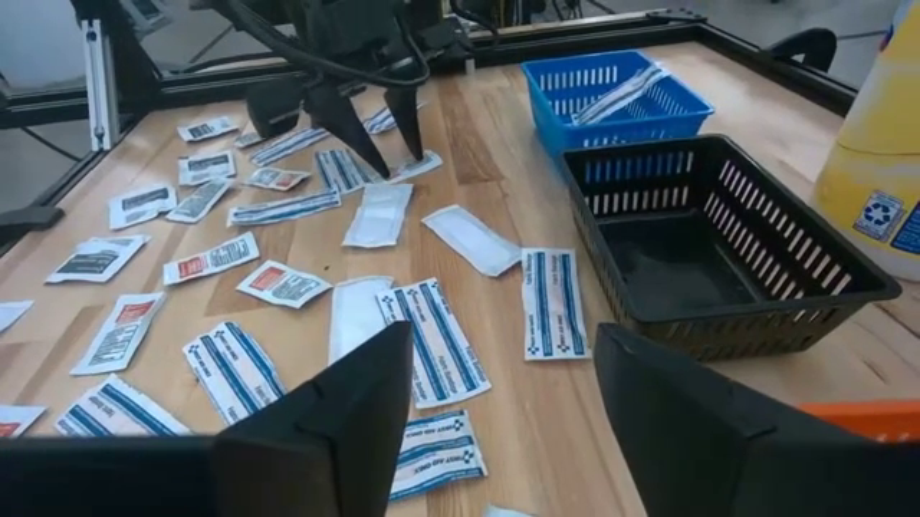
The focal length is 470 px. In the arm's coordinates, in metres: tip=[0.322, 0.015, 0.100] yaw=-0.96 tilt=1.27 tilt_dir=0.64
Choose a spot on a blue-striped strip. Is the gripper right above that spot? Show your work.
Blue-striped strip: pixel (452, 343)
Spot straight below the gripper: below the picture
Gap right in the picture ~ -0.026 m
Gap up in the picture ~ 0.099 m
Picture right, in the arm's axes = (cos(yaw), sin(yaw)) = (cos(-0.96), sin(-0.96)) = (0.574, -0.819)
Picture up, in the arm's axes = (-sin(yaw), cos(yaw)) = (0.819, 0.574)
Move = gap right * picture right + gap up * picture up = -0.026 * (0.574, -0.819) + 0.099 * (0.819, 0.574) = (0.066, 0.078) m
Target = tip + move = (0.322, 0.015) + (0.066, 0.078) = (0.388, 0.093) m
Length of the move = sqrt(0.066**2 + 0.078**2) = 0.102 m
Lined up (within 0.02 m)? 0.102 >= 0.02, so no
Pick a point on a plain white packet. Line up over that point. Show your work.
Plain white packet: pixel (490, 252)
Spot straight below the gripper: below the picture
Gap right in the picture ~ -0.002 m
Gap up in the picture ~ 0.176 m
Picture right, in the arm's axes = (cos(yaw), sin(yaw)) = (cos(-0.96), sin(-0.96)) = (0.574, -0.819)
Picture up, in the arm's axes = (-sin(yaw), cos(yaw)) = (0.819, 0.574)
Move = gap right * picture right + gap up * picture up = -0.002 * (0.574, -0.819) + 0.176 * (0.819, 0.574) = (0.143, 0.103) m
Target = tip + move = (0.322, 0.015) + (0.143, 0.103) = (0.465, 0.118) m
Length of the move = sqrt(0.143**2 + 0.103**2) = 0.176 m
Lined up before the move (within 0.02 m)? 0.176 >= 0.02, so no
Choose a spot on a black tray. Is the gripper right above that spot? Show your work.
Black tray: pixel (736, 279)
Spot straight below the gripper: below the picture
Gap right in the picture ~ 0.141 m
Gap up in the picture ~ 0.135 m
Picture right, in the arm's axes = (cos(yaw), sin(yaw)) = (cos(-0.96), sin(-0.96)) = (0.574, -0.819)
Picture up, in the arm's axes = (-sin(yaw), cos(yaw)) = (0.819, 0.574)
Move = gap right * picture right + gap up * picture up = 0.141 * (0.574, -0.819) + 0.135 * (0.819, 0.574) = (0.191, -0.038) m
Target = tip + move = (0.322, 0.015) + (0.191, -0.038) = (0.513, -0.023) m
Length of the move = sqrt(0.191**2 + (-0.038)**2) = 0.195 m
Lined up (within 0.02 m)? 0.195 >= 0.02, so no
